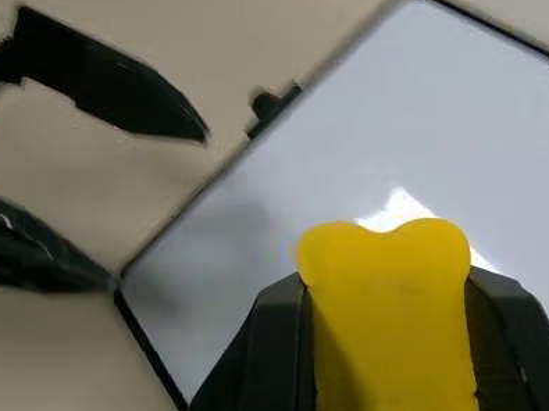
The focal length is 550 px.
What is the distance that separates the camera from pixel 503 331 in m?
0.071

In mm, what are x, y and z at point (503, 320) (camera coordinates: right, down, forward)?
(32, 16, 73)

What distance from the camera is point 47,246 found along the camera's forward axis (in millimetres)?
157

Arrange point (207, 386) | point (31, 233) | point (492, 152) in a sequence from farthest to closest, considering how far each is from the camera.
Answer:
point (492, 152) → point (31, 233) → point (207, 386)

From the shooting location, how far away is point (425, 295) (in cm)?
8.8

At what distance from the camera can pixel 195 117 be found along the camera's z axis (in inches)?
9.49

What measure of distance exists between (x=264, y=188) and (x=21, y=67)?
10.6cm

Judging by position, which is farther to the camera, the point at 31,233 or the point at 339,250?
the point at 31,233

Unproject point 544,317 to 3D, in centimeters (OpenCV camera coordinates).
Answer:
(3.8, 1.6, 7.3)

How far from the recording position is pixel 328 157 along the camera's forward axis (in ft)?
0.819

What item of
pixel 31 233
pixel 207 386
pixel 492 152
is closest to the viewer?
pixel 207 386

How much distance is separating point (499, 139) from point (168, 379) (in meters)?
0.167

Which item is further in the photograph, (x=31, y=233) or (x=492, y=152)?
(x=492, y=152)

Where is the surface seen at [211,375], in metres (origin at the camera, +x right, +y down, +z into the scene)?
(-0.008, 0.022, 0.072)

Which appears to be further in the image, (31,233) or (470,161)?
(470,161)

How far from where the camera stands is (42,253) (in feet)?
0.508

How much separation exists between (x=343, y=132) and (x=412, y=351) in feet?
0.590

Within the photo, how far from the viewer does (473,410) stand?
79mm

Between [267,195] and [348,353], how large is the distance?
6.65 inches

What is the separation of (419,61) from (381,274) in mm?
195

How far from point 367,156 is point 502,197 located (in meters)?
0.063

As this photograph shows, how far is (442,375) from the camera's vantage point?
8.2 cm

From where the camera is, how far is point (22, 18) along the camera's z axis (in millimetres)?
206
